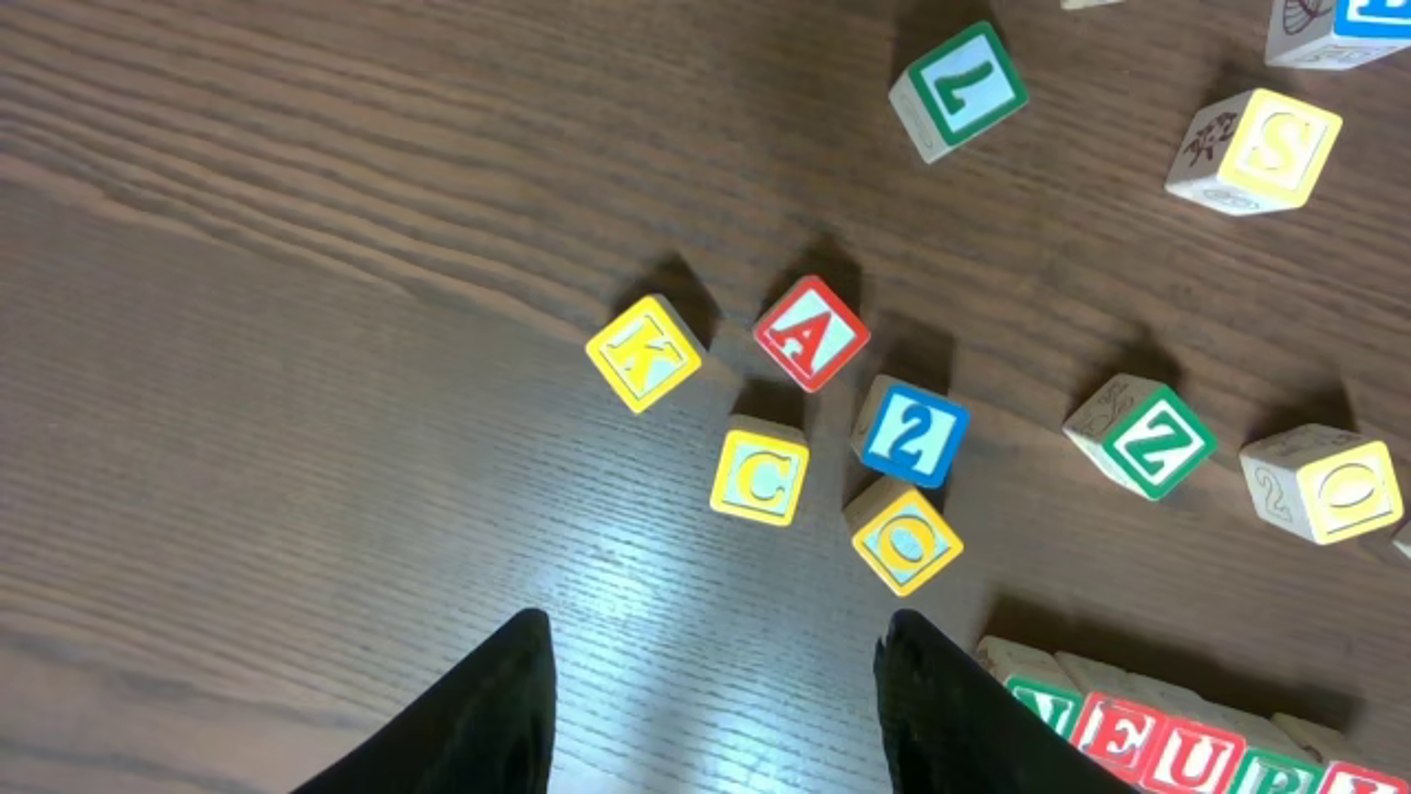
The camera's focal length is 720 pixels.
If the image were rotated 90 degrees clockwise, would the yellow block seen at (1286, 133) be below or above the yellow cube seen at (644, 351)?
a. below
b. above
a
If image x increased to the left instead, would the x of the yellow cube seen at (644, 351) minus the x of the yellow block seen at (1286, 133) be negative or positive?
a. negative
b. positive
b
